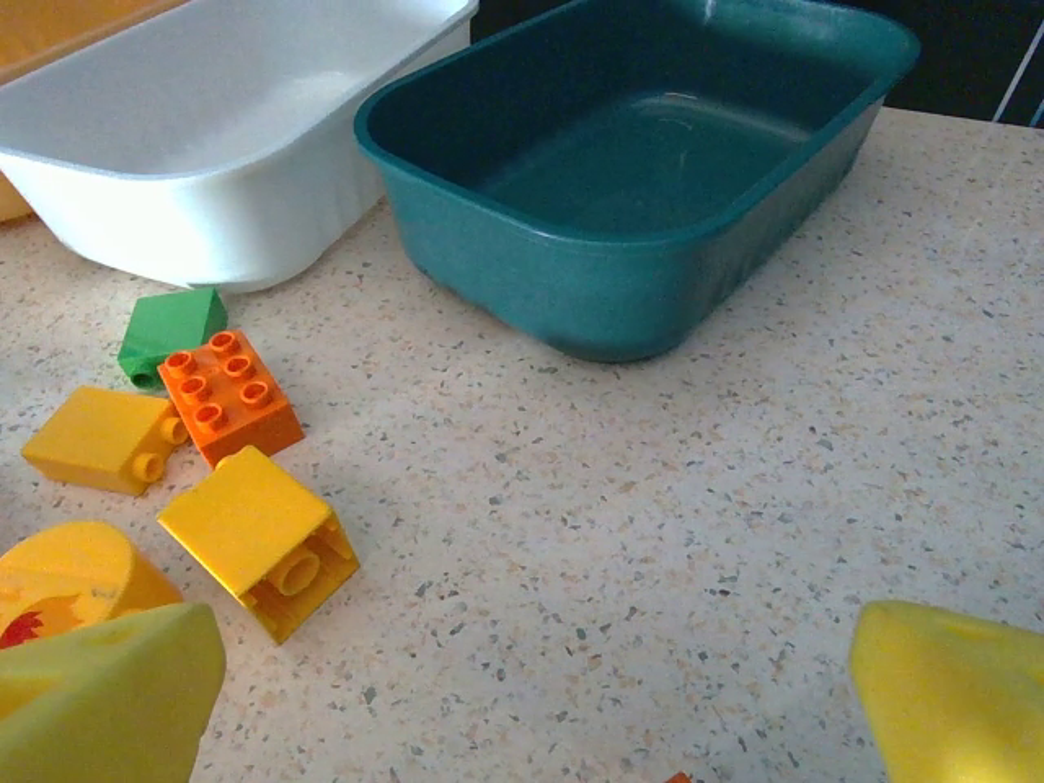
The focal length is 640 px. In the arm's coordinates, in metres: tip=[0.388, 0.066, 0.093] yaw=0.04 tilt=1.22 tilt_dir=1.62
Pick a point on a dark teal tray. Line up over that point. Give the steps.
Dark teal tray: at (596, 170)
Going straight down, the gripper lands at: (538, 778)
Offset right in the picture: about 0.034 m
Offset up in the picture: about 0.281 m
Picture right, in the arm's axes = (cos(yaw), sin(yaw)) = (cos(0.04), sin(0.04)) = (0.999, 0.040)
Picture up, in the arm's axes = (-sin(yaw), cos(yaw)) = (-0.040, 0.999)
Move = offset right * picture right + offset up * picture up = 0.034 * (0.999, 0.040) + 0.281 * (-0.040, 0.999) = (0.023, 0.282) m
Target = tip + move = (0.388, 0.066) + (0.023, 0.282) = (0.411, 0.348) m
Distance to move = sqrt(0.023^2 + 0.282^2) = 0.283 m
Lined up before the move (within 0.02 m)? 0.283 >= 0.02, so no
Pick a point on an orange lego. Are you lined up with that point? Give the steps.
Orange lego: at (225, 395)
Going straight down, the gripper lands at: (538, 778)
Offset right in the picture: about -0.106 m
Offset up in the picture: about 0.111 m
Picture right, in the arm's axes = (cos(yaw), sin(yaw)) = (cos(0.04), sin(0.04)) = (0.999, 0.040)
Picture up, in the arm's axes = (-sin(yaw), cos(yaw)) = (-0.040, 0.999)
Move = offset right * picture right + offset up * picture up = -0.106 * (0.999, 0.040) + 0.111 * (-0.040, 0.999) = (-0.110, 0.107) m
Target = tip + move = (0.388, 0.066) + (-0.110, 0.107) = (0.278, 0.173) m
Distance to move = sqrt((-0.110)^2 + 0.107^2) = 0.153 m
Lined up (within 0.02 m)? 0.153 >= 0.02, so no
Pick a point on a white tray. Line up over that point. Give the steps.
White tray: at (183, 150)
Going straight down, the gripper lands at: (538, 778)
Offset right in the picture: about -0.200 m
Offset up in the picture: about 0.313 m
Picture right, in the arm's axes = (cos(yaw), sin(yaw)) = (cos(0.04), sin(0.04)) = (0.999, 0.040)
Picture up, in the arm's axes = (-sin(yaw), cos(yaw)) = (-0.040, 0.999)
Move = offset right * picture right + offset up * picture up = -0.200 * (0.999, 0.040) + 0.313 * (-0.040, 0.999) = (-0.212, 0.305) m
Target = tip + move = (0.388, 0.066) + (-0.212, 0.305) = (0.176, 0.371) m
Distance to move = sqrt((-0.212)^2 + 0.305^2) = 0.371 m
Lined up before the move (within 0.02 m)? 0.371 >= 0.02, so no
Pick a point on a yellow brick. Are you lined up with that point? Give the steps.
Yellow brick: at (269, 539)
Going straight down, the gripper lands at: (538, 778)
Offset right in the picture: about -0.069 m
Offset up in the picture: about 0.049 m
Picture right, in the arm's axes = (cos(yaw), sin(yaw)) = (cos(0.04), sin(0.04)) = (0.999, 0.040)
Picture up, in the arm's axes = (-sin(yaw), cos(yaw)) = (-0.040, 0.999)
Move = offset right * picture right + offset up * picture up = -0.069 * (0.999, 0.040) + 0.049 * (-0.040, 0.999) = (-0.071, 0.046) m
Target = tip + move = (0.388, 0.066) + (-0.071, 0.046) = (0.317, 0.112) m
Distance to move = sqrt((-0.071)^2 + 0.046^2) = 0.085 m
Lined up (within 0.02 m)? 0.085 >= 0.02, so no
